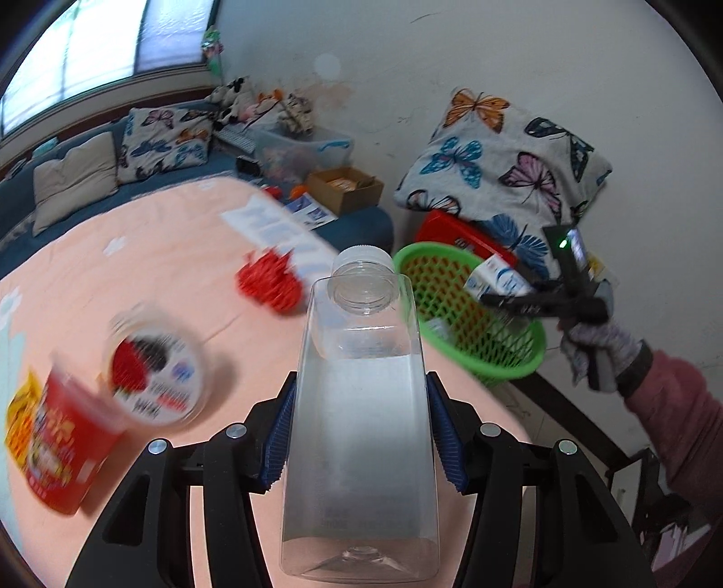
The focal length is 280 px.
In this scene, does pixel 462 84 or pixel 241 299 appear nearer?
pixel 241 299

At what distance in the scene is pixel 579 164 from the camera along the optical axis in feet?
1.670

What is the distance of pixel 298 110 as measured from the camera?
112.1cm

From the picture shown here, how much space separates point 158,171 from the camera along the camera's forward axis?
3.579 ft

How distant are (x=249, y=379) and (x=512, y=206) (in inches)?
28.50

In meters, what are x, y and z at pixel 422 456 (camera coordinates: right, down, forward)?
(0.022, 0.053, 0.088)

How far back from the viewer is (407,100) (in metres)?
0.854

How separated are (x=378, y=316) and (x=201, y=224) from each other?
36.4 centimetres

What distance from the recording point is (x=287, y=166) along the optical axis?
1050mm

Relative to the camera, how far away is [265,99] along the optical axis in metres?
1.190

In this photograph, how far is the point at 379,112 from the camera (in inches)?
37.60

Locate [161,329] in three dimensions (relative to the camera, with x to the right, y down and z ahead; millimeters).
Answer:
(-136, 15, 154)

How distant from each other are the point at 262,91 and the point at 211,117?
1.200ft

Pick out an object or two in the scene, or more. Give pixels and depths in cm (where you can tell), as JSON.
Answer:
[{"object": "clear bottle", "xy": [362, 407]}, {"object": "red mesh ball", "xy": [271, 285]}, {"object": "yellow wrapper", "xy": [21, 416]}, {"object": "round lidded tub", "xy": [156, 376], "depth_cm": 15.3}, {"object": "green basket", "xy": [520, 362]}, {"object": "pink table", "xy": [158, 281], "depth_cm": 27.0}]

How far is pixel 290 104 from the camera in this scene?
1.120m

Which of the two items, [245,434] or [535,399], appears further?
[535,399]

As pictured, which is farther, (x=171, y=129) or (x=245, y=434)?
(x=171, y=129)

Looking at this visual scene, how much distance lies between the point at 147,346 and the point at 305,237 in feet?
0.927
